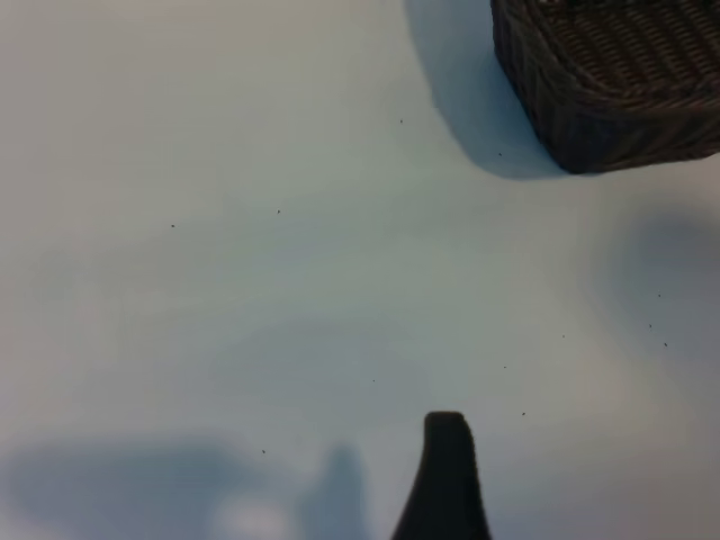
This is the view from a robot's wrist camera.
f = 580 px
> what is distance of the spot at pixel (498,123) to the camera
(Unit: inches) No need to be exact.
4 inches.
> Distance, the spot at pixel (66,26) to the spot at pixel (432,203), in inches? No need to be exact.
3 inches.
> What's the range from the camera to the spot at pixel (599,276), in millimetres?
95 millimetres.
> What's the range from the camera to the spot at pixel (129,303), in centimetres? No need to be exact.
10 centimetres.
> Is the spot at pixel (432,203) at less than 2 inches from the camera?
No.
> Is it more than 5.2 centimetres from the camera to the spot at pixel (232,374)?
Yes.
